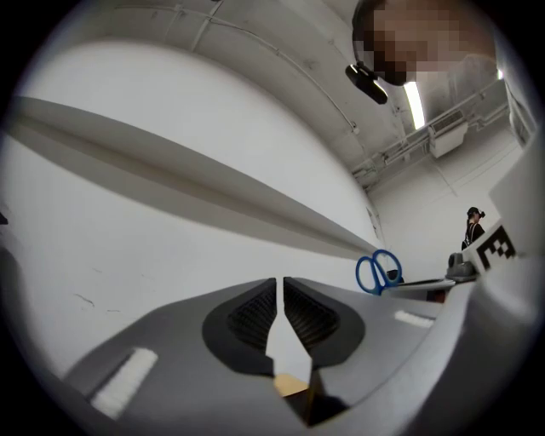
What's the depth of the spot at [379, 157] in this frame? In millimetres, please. 1767 millimeters
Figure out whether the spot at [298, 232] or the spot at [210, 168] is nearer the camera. The spot at [210, 168]
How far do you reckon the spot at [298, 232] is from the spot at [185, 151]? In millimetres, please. 667 millimeters
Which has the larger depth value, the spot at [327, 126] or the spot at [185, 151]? The spot at [327, 126]
